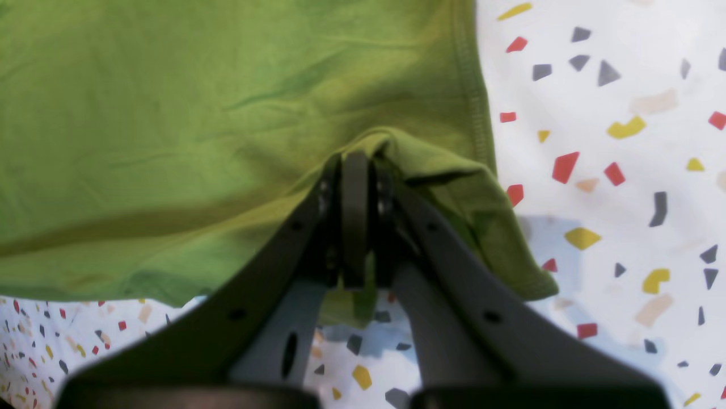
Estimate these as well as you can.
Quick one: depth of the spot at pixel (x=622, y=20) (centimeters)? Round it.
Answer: 13 centimeters
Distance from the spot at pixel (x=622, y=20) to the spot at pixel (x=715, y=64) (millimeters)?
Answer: 39 millimeters
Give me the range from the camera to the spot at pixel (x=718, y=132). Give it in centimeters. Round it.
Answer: 12 centimeters
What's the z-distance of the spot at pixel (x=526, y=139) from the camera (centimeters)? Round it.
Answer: 14 centimeters
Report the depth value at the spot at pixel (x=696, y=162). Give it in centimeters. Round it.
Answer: 13 centimeters
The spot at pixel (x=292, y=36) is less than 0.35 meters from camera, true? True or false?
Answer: true
